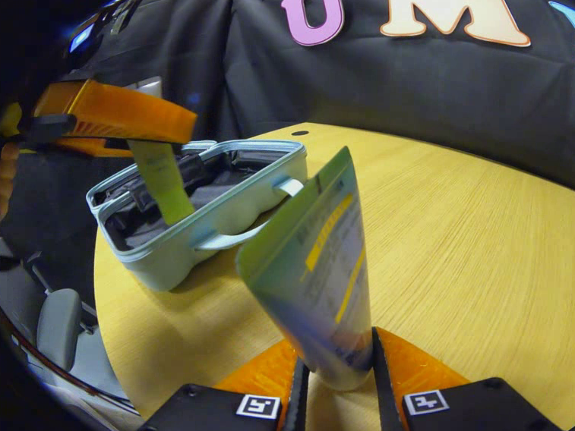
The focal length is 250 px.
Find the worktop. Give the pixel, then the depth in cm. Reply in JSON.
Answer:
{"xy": [500, 236], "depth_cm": 21.3}

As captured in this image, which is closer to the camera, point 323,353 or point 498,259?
point 323,353

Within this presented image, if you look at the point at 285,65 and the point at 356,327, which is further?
the point at 285,65

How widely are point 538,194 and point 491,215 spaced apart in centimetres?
16.5

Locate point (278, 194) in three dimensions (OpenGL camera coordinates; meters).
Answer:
(-0.014, 0.035, -0.359)

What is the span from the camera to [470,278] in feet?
0.598

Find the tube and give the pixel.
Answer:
(162, 179)

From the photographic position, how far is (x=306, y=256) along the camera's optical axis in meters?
0.061

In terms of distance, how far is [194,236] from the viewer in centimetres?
26.6

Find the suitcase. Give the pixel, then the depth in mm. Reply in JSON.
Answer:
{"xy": [197, 251], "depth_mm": 274}

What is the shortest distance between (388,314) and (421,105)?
1.845 feet

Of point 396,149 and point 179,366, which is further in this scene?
point 396,149

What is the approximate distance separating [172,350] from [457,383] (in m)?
0.244

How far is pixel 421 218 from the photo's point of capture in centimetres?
28.2

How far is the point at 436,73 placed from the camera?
0.398 m

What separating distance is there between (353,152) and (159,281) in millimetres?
471

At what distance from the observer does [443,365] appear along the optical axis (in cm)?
7.3

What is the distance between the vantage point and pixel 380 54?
18.54 inches

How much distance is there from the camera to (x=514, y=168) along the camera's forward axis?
1.171ft

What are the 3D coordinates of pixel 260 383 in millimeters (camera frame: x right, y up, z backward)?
(-17, -78, -79)
